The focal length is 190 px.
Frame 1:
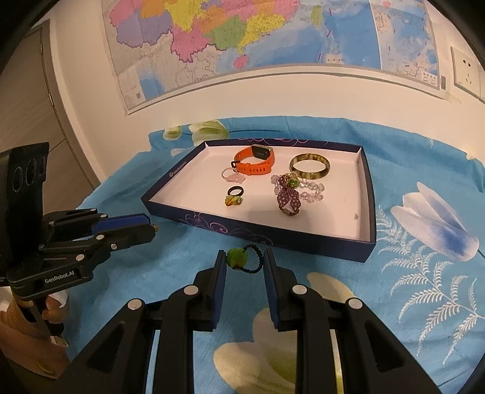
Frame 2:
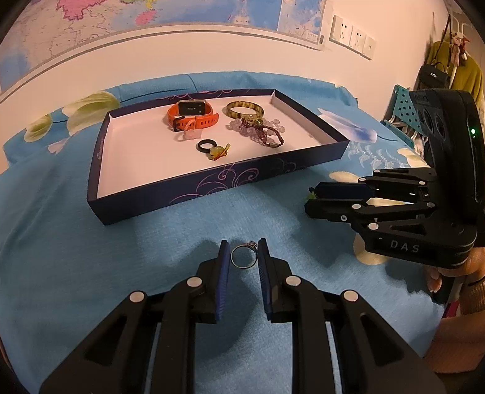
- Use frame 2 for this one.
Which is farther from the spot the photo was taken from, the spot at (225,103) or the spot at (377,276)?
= spot at (225,103)
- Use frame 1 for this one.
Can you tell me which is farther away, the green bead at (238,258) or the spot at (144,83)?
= spot at (144,83)
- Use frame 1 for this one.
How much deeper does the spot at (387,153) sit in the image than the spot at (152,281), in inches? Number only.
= 3.3
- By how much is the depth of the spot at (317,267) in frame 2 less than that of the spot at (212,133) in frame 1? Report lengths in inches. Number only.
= 11.8
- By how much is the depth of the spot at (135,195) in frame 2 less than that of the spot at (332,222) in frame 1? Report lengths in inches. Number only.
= 2.4
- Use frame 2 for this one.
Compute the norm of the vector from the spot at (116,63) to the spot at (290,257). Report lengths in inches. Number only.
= 15.9
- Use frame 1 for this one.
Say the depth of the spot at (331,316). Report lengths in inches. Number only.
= 2.6
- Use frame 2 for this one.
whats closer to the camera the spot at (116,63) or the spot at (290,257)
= spot at (290,257)
